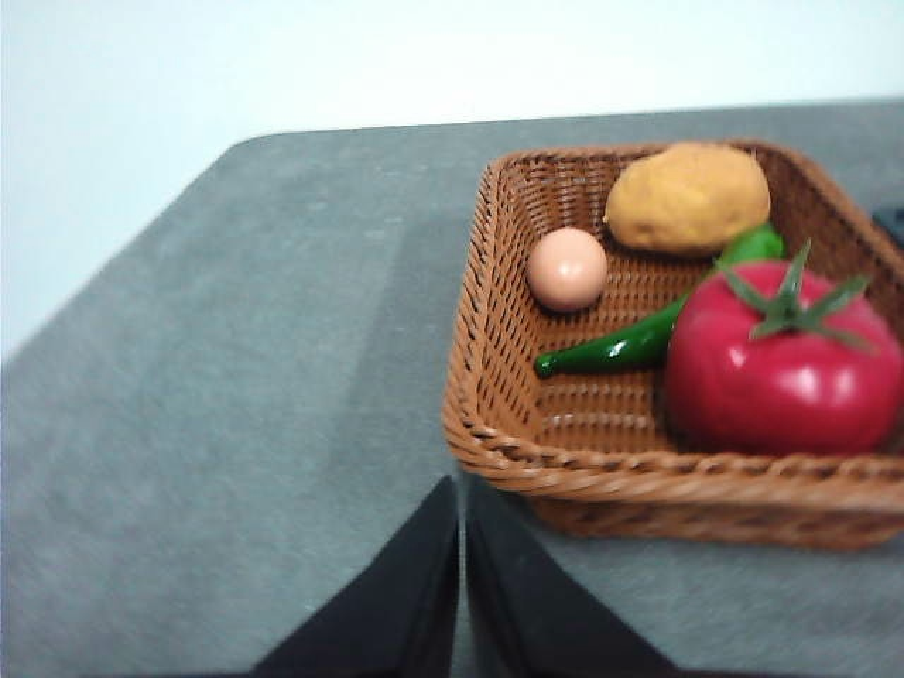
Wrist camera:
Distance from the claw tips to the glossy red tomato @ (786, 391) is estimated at 14 cm.
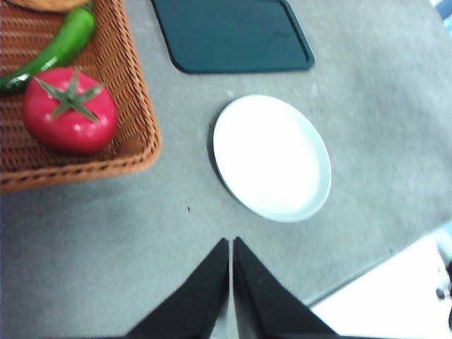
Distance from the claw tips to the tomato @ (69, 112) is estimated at 22 cm.
